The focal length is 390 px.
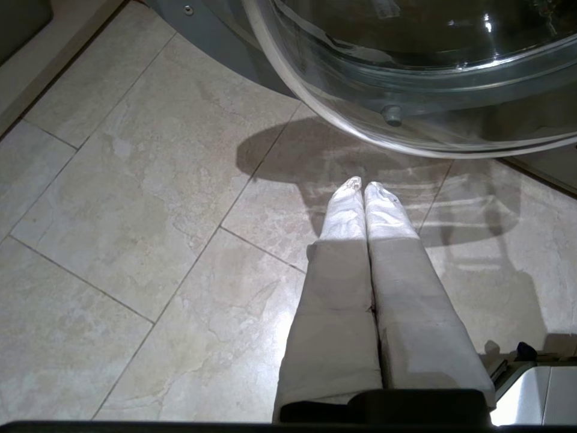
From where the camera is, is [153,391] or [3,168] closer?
[153,391]

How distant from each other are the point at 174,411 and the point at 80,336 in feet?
0.712

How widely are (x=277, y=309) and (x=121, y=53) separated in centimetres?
67.7

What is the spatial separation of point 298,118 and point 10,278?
62.8 centimetres

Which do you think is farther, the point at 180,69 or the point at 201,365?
the point at 180,69

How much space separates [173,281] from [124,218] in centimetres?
16.5

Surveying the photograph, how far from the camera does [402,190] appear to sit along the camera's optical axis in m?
0.763

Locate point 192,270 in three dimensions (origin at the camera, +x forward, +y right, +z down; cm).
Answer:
(74.4, -17.5, 10.0)

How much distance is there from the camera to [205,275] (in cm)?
73.9

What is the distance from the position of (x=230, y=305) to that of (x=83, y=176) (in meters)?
0.405

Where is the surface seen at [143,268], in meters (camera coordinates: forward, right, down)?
(0.753, -0.266, 0.097)

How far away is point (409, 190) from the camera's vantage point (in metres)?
0.762

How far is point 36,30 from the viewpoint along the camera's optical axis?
0.888m

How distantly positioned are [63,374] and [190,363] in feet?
0.712

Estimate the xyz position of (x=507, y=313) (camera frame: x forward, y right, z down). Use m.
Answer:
(0.669, 0.399, 0.176)

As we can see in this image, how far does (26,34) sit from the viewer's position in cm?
87.2

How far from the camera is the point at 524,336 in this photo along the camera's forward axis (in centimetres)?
65.4

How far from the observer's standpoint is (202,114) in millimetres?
853

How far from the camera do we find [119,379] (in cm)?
69.1

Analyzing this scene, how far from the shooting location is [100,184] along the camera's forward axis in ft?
2.681
